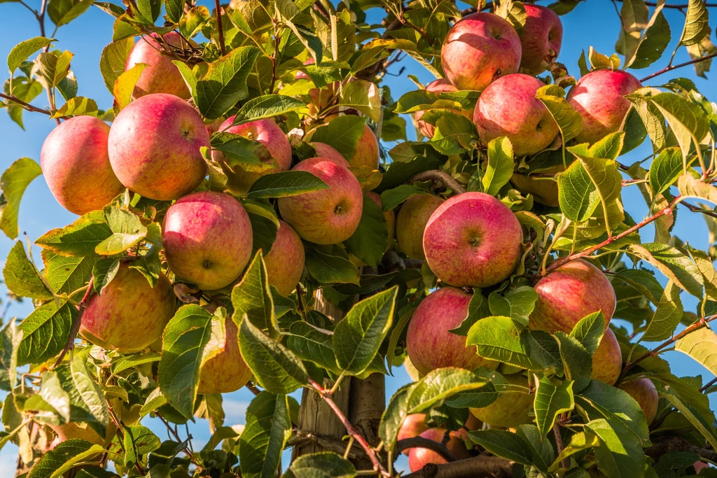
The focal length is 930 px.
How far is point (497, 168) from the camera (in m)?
0.826
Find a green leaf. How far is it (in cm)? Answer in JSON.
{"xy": [188, 353], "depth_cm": 66.6}
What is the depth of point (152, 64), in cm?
85.7
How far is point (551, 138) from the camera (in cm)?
89.0
